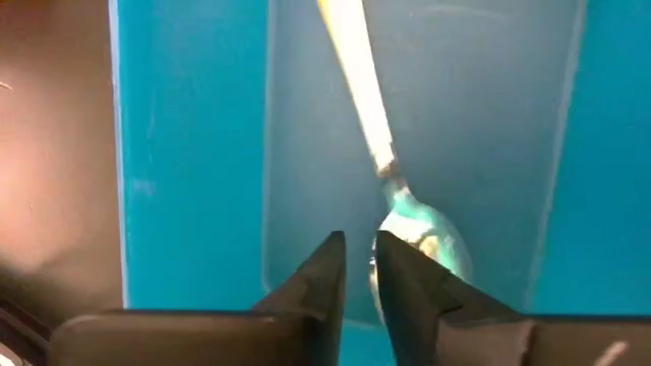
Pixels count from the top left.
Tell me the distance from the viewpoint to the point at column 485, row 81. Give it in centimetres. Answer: About 12.0 cm.
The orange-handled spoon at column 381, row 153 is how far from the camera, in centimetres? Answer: About 13.5 cm.
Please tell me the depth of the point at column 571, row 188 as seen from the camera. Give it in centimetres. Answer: About 12.0 cm.
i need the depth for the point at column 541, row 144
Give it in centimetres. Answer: About 11.9 cm.
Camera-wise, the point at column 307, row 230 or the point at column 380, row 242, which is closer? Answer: The point at column 380, row 242.
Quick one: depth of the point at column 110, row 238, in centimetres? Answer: About 17.8 cm.
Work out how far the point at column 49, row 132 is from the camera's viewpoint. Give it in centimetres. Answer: About 17.5 cm.
